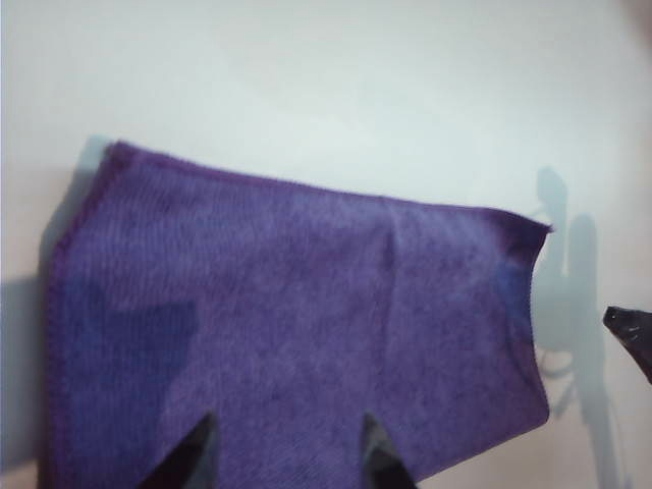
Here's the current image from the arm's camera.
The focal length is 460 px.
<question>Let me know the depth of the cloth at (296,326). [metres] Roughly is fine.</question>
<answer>Approx. 0.20 m</answer>
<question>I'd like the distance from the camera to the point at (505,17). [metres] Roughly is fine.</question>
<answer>Approx. 0.33 m</answer>
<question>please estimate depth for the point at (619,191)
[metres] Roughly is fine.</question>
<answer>Approx. 0.51 m</answer>
